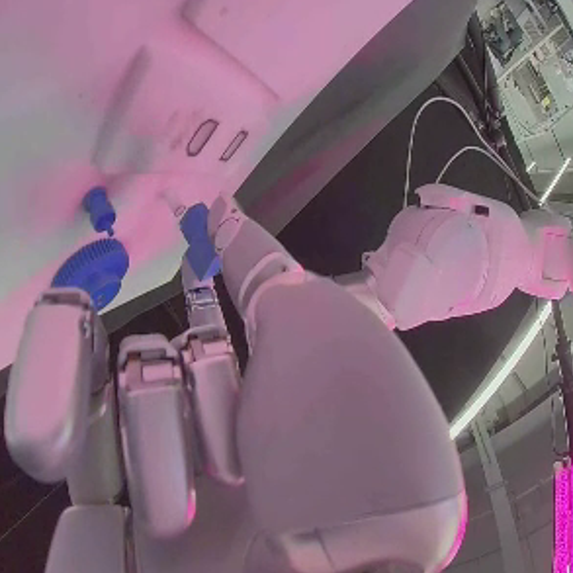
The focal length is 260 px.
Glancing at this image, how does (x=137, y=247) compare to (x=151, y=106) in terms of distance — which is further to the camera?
(x=137, y=247)

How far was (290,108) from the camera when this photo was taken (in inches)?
7.94

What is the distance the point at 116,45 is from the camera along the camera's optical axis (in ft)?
0.22

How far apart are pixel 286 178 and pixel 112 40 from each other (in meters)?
0.32

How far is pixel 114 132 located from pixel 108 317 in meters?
0.23

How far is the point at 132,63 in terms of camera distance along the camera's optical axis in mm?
78

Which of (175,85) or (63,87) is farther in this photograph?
(175,85)

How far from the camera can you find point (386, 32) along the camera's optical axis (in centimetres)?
18.9

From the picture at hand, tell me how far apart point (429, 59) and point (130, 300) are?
51.4 cm

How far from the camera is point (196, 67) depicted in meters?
0.10

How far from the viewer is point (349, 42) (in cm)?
16.6

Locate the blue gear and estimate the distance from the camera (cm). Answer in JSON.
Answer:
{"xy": [98, 270], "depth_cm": 14.6}

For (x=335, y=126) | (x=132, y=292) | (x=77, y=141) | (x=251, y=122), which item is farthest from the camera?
(x=335, y=126)

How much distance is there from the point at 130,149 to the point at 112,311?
209 millimetres

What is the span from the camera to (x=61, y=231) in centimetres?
11.0

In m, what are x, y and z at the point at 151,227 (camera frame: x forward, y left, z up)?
(0.192, 0.107, 0.039)

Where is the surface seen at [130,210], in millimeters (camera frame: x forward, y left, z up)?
(151, 101, 41)

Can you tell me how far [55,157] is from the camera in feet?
0.26
